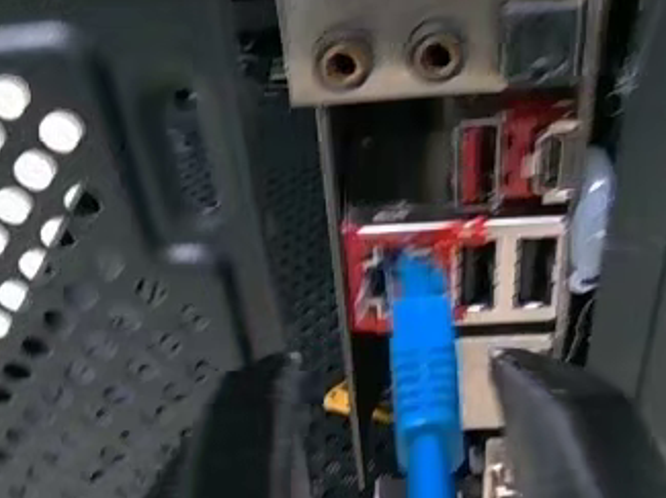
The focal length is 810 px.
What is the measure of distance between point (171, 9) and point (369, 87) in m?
0.027

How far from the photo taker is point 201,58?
0.102m

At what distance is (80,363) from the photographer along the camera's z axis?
0.130 m

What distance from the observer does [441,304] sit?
112 millimetres

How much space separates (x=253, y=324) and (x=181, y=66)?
42 mm

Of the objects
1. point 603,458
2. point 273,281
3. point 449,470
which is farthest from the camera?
point 273,281

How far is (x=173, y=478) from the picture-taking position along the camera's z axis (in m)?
0.074

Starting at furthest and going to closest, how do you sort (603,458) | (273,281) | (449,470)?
(273,281) → (449,470) → (603,458)

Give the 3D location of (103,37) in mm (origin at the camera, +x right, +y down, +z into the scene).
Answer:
(-28, -26, 99)

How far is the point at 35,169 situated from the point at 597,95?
0.076 m

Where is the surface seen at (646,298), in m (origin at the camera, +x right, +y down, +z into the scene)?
(0.049, 0.008, 0.126)

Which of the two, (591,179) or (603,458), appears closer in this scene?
(603,458)

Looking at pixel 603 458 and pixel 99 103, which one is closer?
pixel 603 458

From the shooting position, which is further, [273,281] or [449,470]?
[273,281]

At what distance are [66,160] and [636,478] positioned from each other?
0.080m

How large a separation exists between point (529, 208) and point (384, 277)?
2.3cm

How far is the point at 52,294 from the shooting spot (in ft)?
0.399

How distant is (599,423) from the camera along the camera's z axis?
0.078 meters

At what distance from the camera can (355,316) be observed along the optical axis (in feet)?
0.416

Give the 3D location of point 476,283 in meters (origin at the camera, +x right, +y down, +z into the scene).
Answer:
(0.022, 0.006, 0.127)

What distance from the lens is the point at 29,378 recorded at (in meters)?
0.133

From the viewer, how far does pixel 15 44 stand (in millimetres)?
99
